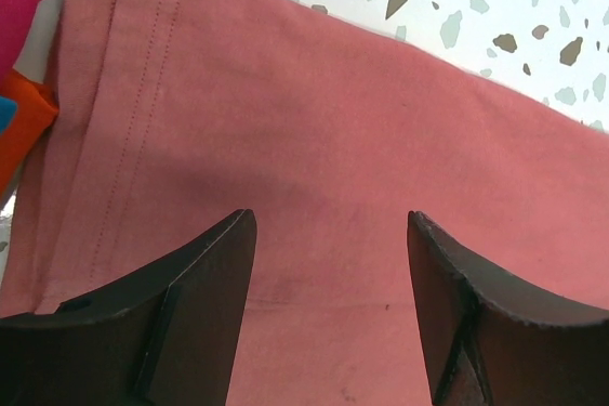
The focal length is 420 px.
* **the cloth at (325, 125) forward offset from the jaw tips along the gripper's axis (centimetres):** 7
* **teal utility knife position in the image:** not in the image
